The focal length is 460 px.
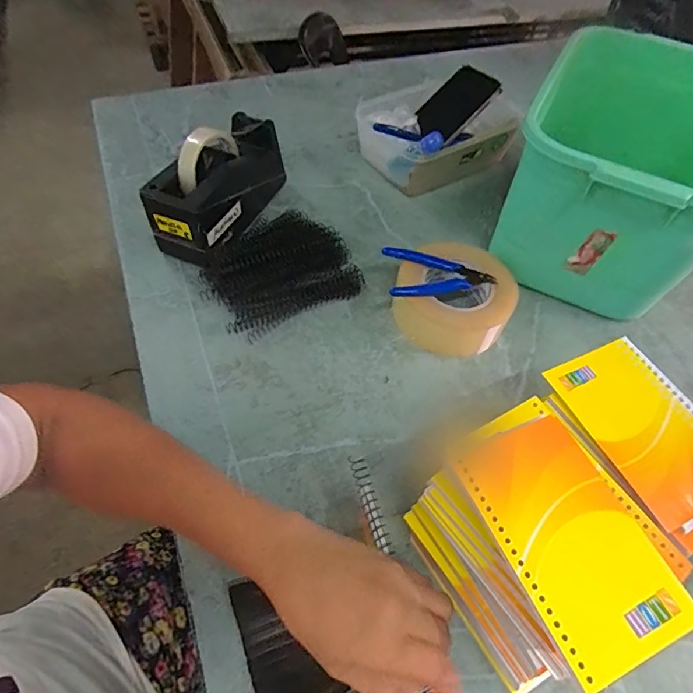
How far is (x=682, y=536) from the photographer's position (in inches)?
11.62

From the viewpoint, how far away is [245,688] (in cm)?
33.4

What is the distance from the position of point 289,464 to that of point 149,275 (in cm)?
31.0

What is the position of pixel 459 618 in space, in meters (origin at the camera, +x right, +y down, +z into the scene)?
(0.090, 0.218, 0.367)

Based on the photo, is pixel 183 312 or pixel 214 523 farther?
pixel 183 312

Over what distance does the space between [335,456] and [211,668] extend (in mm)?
192

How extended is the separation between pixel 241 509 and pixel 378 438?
0.627 ft

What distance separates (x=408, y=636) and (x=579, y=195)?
42.2 centimetres

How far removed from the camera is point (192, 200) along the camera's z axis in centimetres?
52.7

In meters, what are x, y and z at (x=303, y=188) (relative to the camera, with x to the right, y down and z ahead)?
(-0.066, -0.242, 0.714)

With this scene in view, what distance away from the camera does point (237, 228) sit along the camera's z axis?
0.595 meters

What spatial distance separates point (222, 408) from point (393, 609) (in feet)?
0.911

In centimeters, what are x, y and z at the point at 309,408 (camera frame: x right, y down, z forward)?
(-3.9, 6.4, 47.6)

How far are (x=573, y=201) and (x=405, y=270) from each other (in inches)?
7.28

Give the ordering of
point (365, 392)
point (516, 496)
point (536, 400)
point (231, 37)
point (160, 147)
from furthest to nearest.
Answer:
point (231, 37) → point (160, 147) → point (365, 392) → point (536, 400) → point (516, 496)

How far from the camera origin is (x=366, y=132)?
2.391 ft

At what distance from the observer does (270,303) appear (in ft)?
1.786

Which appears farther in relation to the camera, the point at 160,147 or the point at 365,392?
the point at 160,147

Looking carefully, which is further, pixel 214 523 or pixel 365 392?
pixel 365 392

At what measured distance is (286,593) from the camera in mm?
264

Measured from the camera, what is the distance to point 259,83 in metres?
0.895

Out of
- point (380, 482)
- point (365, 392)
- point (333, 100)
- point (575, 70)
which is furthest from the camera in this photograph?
point (333, 100)

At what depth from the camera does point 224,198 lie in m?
0.559
